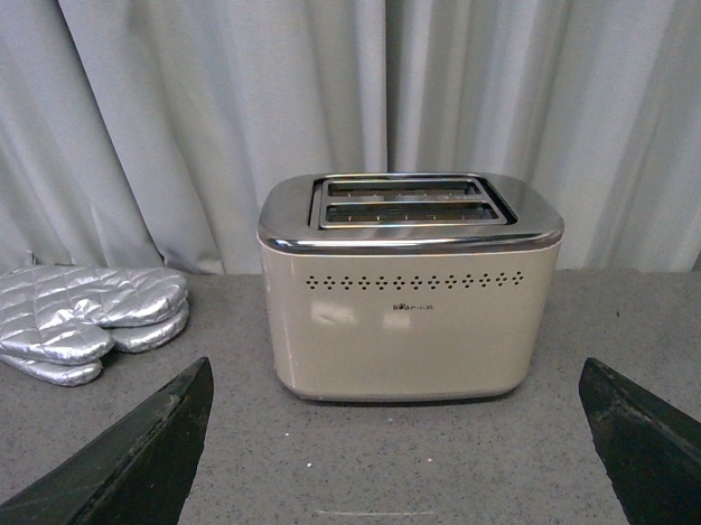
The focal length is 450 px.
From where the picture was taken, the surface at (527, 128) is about five hundred sixty-four millimetres away.
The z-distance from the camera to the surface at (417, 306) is three hundred fifty-seven millimetres.
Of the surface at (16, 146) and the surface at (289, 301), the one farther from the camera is the surface at (16, 146).
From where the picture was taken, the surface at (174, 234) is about five hundred eighty-six millimetres away.
